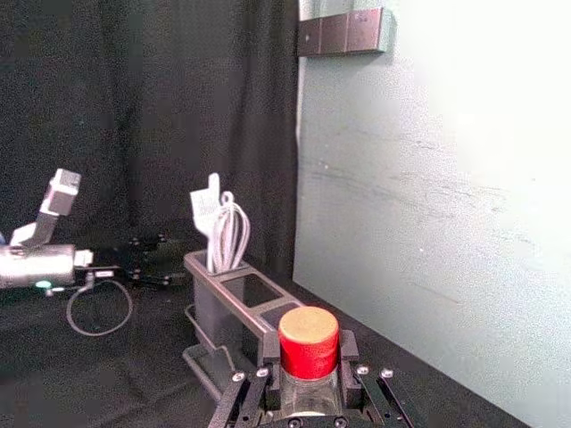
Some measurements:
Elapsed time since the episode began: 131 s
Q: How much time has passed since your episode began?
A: 131 seconds have passed since the episode began.
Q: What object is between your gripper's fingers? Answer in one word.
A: Bottle
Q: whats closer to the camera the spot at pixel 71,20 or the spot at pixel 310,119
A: the spot at pixel 71,20
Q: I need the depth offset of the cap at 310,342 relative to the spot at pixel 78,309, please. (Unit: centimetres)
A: about -44.8 centimeters
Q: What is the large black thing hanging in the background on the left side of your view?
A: A black curtain
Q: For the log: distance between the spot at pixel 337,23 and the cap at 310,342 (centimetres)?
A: about 86.9 centimeters
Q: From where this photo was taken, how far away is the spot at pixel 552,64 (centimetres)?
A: about 57.7 centimeters
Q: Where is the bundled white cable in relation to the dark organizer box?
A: The white cable is sticking up out of the far end of the dark organizer box.
